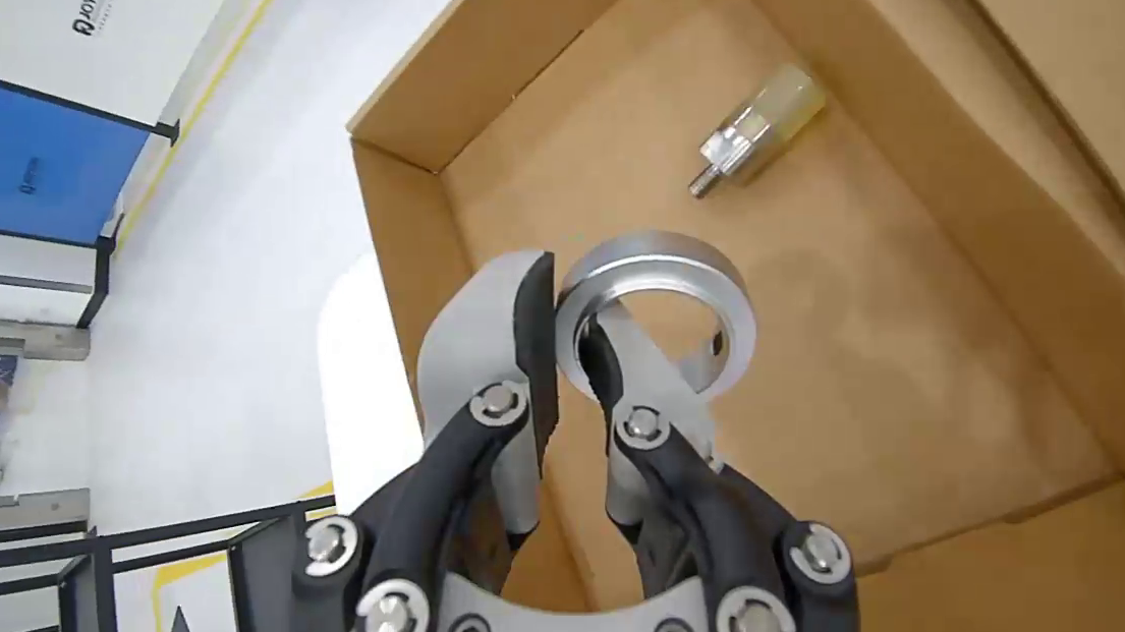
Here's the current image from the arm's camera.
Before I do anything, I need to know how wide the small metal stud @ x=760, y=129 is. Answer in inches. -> 0.9 inches
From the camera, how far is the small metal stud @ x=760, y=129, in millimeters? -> 185 millimeters
